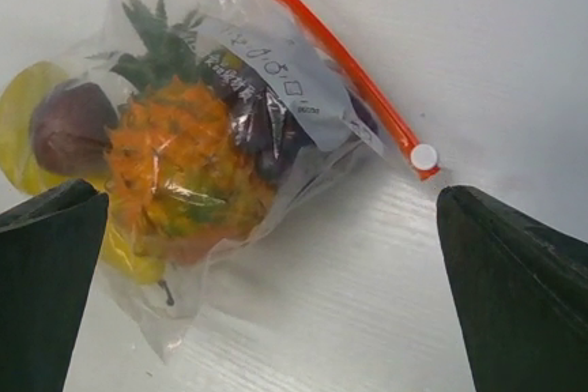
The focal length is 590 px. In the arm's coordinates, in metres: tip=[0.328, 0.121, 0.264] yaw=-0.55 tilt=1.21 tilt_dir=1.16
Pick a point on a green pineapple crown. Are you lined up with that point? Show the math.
Green pineapple crown: pixel (169, 61)
Spot straight below the gripper: (414, 262)
Offset right in the image ≈ -0.127 m
Offset up in the image ≈ 0.118 m
Image right, in the arm's axes = (cos(yaw), sin(yaw)) = (cos(-0.55), sin(-0.55)) = (0.853, -0.523)
Image up, in the arm's axes = (-sin(yaw), cos(yaw)) = (0.523, 0.853)
Move = offset right × image right + offset up × image up = -0.127 × (0.853, -0.523) + 0.118 × (0.523, 0.853) = (-0.047, 0.167) m
New position = tip + move = (0.328, 0.121) + (-0.047, 0.167) = (0.281, 0.288) m
Length of the move = √((-0.047)² + 0.167²) = 0.173 m
Lined up (within 0.02 m)? 0.173 ≥ 0.02, so no
